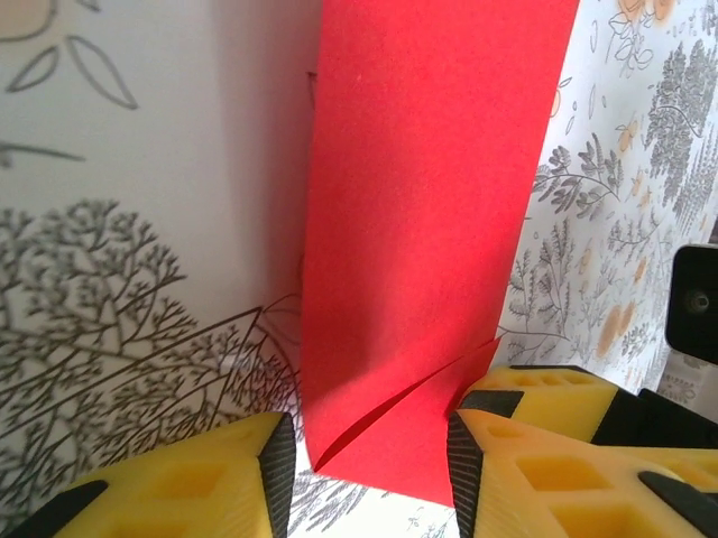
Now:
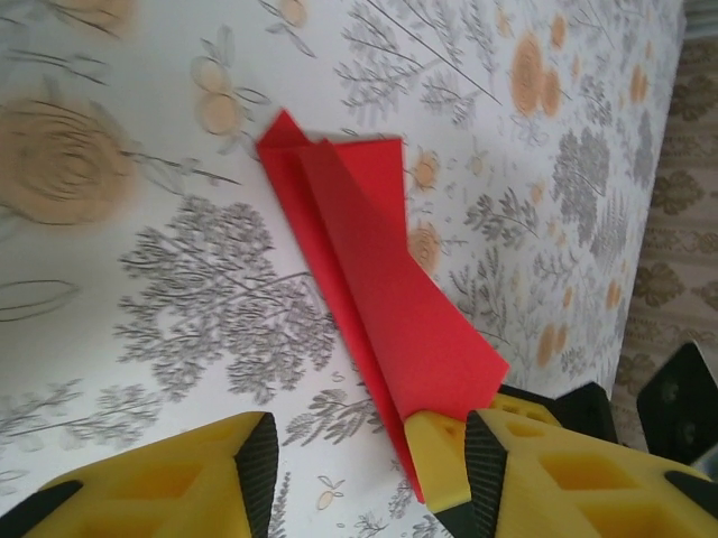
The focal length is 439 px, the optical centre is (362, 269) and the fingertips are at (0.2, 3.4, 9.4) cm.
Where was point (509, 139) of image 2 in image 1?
[603, 59]
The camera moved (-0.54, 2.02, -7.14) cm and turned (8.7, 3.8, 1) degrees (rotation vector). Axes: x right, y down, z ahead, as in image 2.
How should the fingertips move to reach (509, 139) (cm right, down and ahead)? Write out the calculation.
In image 1: (603, 59)
Lens distortion: small
Without the rotation = (603, 59) rotated by (-8.7, -3.8, -1) degrees = (551, 138)
Disparity in x = 551 − 509 = 42 px
Pixels from centre = 551 − 362 = 189 px
Depth = (focal length × move right − pixels from centre × move ahead) / disparity = (439 × (-0.54) − 189 × (-7.14)) / 42 = (-237.06 − (-1349.46)) / 42 = 1112.4 / 42 = 26.5 cm
Right of the camera = (x − centre x) × depth / focal length = (509 − 362) × 26.5 / 439 = 8.9 cm
Down from the camera = (y − centre y) × depth / focal length = (139 − 269) × 26.5 / 439 = -7.8 cm
Offset = (right, down, depth) − fingertips = (8.9, -7.8, 26.5) − (0.2, 3.4, 9.4) = (8.7, -11.2, 17.1) cm
Between the fingers? no
